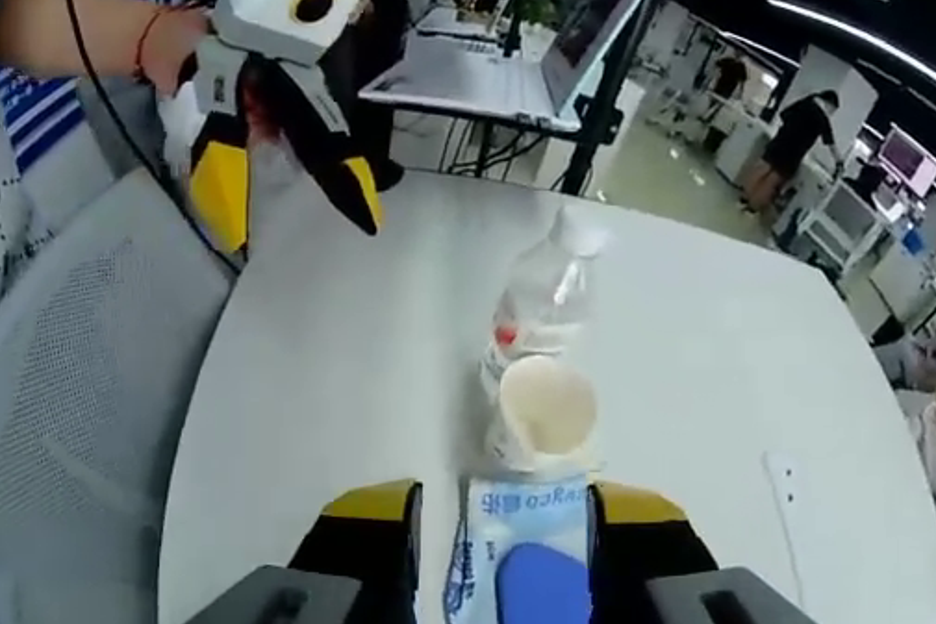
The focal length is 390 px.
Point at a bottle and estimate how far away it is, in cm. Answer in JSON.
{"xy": [545, 304], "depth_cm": 24.2}
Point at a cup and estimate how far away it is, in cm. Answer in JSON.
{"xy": [545, 410], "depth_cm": 24.0}
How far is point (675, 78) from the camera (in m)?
4.014
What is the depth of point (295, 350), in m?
0.308
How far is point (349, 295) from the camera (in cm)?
36.4
